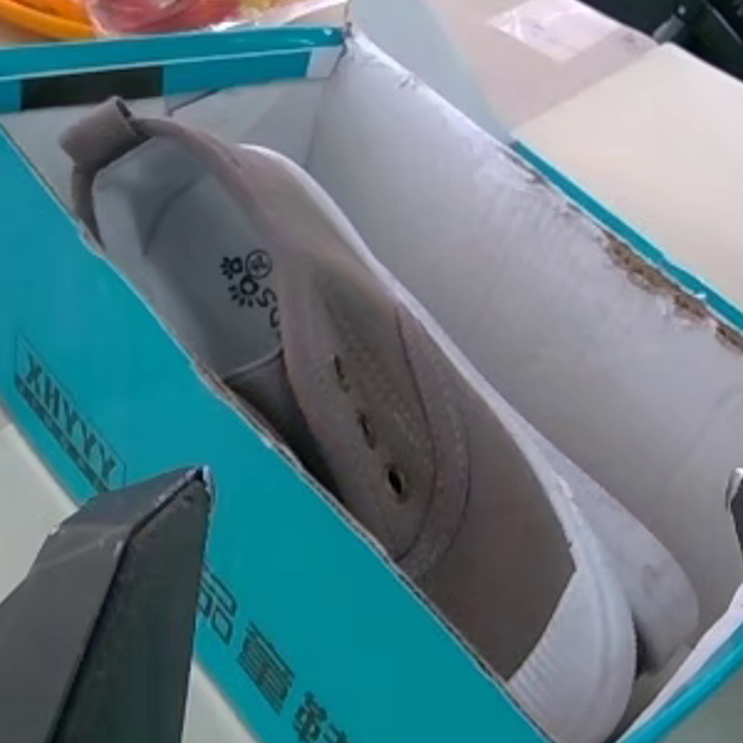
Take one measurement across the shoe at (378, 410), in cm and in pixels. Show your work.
Real span ≈ 17.2 cm
Endpoints: (109, 101), (627, 694)
Apparent span = sqrt((627 - 109)^2 + (694 - 101)^2) = 787 px
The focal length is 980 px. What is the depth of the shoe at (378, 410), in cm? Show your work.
Depth = focal length * real span / apparent span = 980 * 17.2 / 787 = 21.4 cm
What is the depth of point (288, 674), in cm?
20.5
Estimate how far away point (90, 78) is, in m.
0.265
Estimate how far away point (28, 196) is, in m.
0.222
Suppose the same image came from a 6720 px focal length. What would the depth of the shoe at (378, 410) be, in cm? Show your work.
Depth = focal length * real span / apparent span = 6720 * 17.2 / 787 = 146.9 cm
